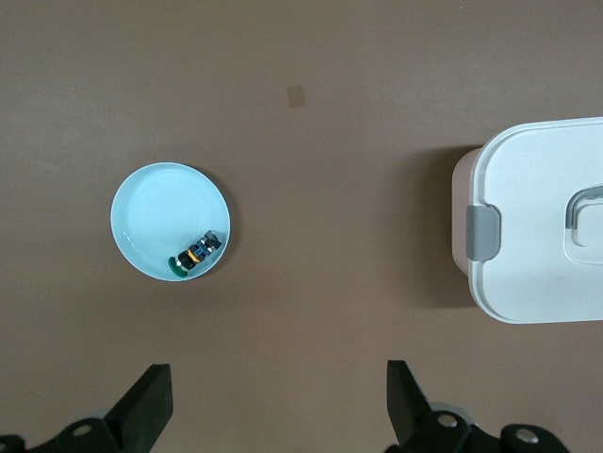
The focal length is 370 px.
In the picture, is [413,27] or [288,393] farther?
[288,393]

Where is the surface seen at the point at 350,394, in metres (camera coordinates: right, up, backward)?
(0.079, -0.283, -0.628)

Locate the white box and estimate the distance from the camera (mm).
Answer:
[537, 255], 426 mm

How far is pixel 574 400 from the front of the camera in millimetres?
624

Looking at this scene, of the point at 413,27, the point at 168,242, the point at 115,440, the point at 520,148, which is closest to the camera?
the point at 115,440

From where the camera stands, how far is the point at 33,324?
0.61 m

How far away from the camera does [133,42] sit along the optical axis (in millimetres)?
535

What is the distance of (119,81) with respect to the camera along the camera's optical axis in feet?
1.79

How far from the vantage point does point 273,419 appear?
0.64 m

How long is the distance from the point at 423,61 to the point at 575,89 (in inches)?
9.05

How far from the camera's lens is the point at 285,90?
54.4cm

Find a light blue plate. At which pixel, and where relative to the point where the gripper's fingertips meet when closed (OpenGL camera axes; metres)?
(155, 212), offset (-0.225, 0.090, -0.412)

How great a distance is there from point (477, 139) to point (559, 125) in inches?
6.13

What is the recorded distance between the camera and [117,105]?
551mm

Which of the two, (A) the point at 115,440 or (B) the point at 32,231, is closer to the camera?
(A) the point at 115,440

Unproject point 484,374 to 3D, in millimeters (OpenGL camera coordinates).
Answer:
(307, -244, -617)

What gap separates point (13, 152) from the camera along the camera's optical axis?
56.5 cm

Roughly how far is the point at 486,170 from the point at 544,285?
0.517ft

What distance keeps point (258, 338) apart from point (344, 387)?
0.561 ft
